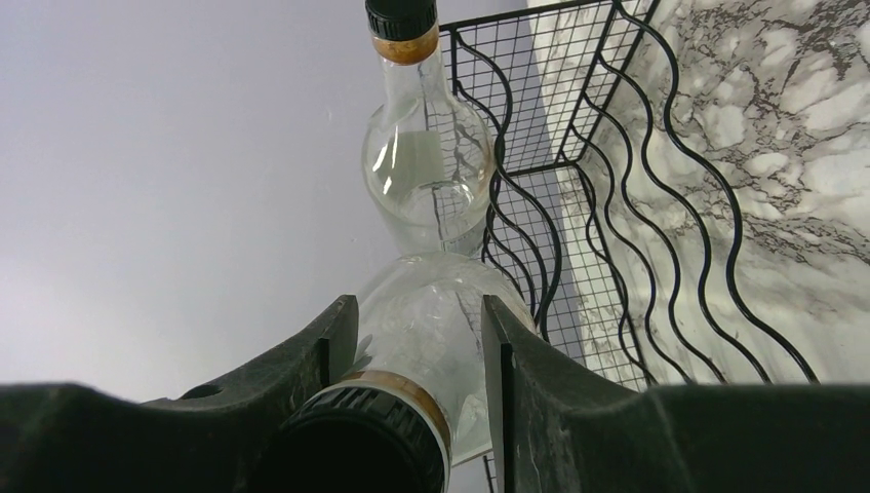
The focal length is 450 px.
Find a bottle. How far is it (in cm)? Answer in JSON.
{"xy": [427, 146], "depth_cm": 25.2}
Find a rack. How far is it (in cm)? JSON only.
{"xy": [536, 61], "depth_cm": 52.2}
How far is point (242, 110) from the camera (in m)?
0.554
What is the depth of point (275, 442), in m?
0.071
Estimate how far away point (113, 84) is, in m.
0.550
